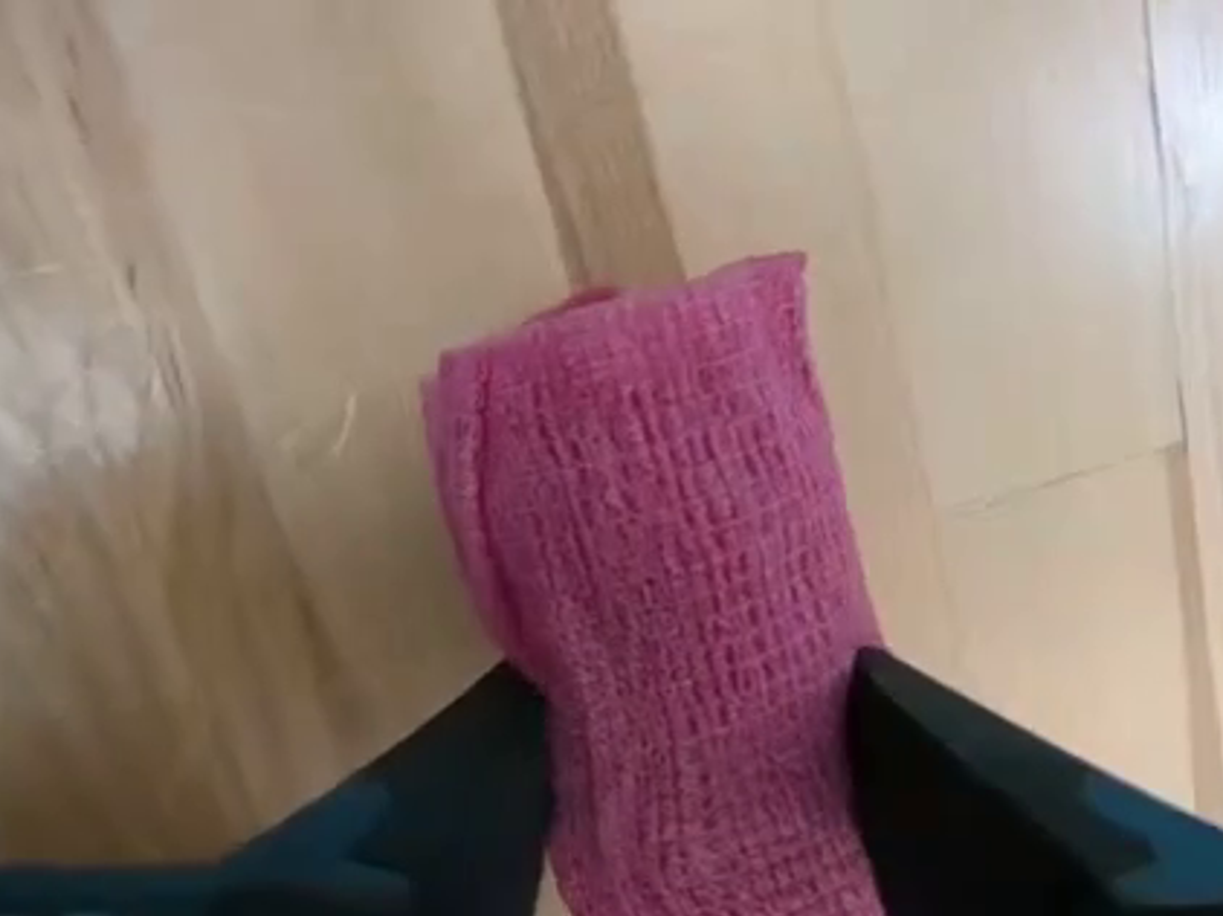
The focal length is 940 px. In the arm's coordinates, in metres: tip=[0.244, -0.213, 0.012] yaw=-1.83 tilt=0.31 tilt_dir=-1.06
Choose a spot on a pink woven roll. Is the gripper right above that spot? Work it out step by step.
Pink woven roll: at (685, 639)
Where the gripper would land: (707, 695)
Gap right in the image: about -0.008 m
Gap up in the image: about 0.011 m
Image right, in the arm's axes = (cos(yaw), sin(yaw)) = (cos(-1.83), sin(-1.83)) = (-0.256, -0.967)
Image up, in the arm's axes = (-sin(yaw), cos(yaw)) = (0.967, -0.256)
Move = gap right * image right + gap up * image up = -0.008 * (-0.256, -0.967) + 0.011 * (0.967, -0.256) = (0.013, 0.005) m
Goal = tip + move = (0.244, -0.213) + (0.013, 0.005) = (0.257, -0.208) m
Distance to move = sqrt(0.013^2 + 0.005^2) = 0.014 m
Lined up (within 0.02 m)? 0.014 < 0.02, so yes
